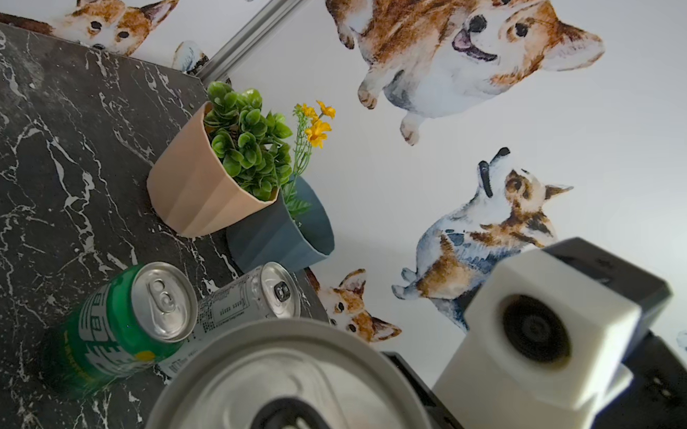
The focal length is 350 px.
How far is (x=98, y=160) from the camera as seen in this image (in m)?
0.357

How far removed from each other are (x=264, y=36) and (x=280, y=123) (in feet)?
1.175

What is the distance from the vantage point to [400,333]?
0.725m

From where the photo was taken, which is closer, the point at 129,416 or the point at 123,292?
the point at 123,292

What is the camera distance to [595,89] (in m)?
0.616

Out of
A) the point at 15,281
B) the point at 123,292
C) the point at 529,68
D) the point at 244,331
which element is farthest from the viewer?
the point at 529,68

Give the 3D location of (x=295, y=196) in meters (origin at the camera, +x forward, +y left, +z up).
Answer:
(0.552, 0.079, 0.027)

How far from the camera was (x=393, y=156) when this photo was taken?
2.274ft

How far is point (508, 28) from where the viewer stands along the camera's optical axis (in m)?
0.628

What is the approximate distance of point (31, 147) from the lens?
29.3 centimetres

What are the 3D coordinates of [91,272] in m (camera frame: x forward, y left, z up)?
(0.296, 0.235, -0.051)

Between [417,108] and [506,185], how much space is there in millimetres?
200

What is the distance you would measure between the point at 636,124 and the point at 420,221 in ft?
1.130

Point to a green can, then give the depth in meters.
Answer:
[121, 334], 0.201 meters

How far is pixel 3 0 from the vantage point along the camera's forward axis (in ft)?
1.068

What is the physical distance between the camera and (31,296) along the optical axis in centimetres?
24.4

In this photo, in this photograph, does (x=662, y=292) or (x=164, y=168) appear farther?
(x=164, y=168)

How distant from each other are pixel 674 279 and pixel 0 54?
960 mm
